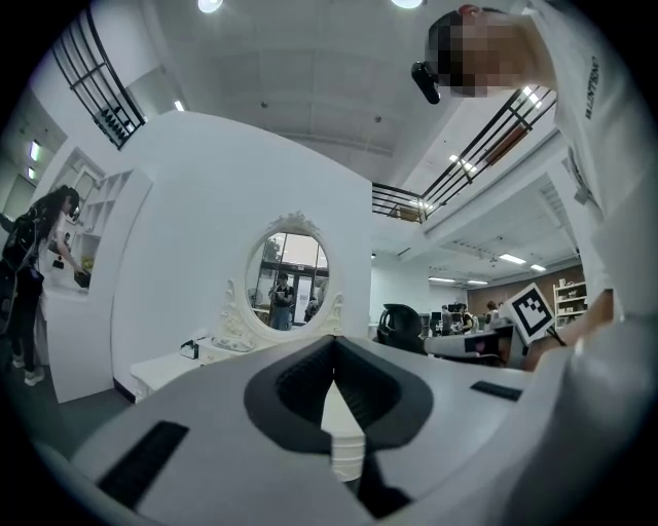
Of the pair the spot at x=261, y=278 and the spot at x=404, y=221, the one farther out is the spot at x=404, y=221.
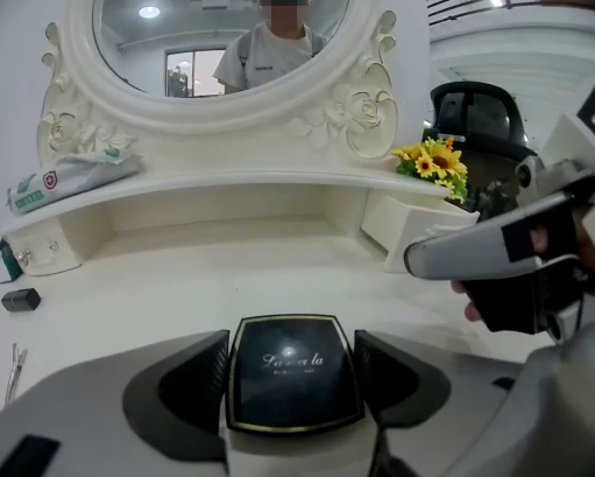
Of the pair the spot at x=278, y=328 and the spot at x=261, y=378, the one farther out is the spot at x=278, y=328.
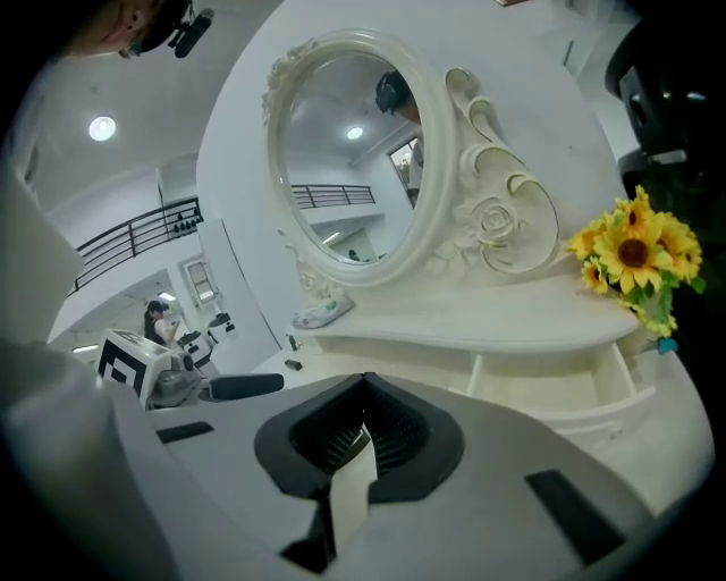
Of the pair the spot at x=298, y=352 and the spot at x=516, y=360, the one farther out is the spot at x=298, y=352.
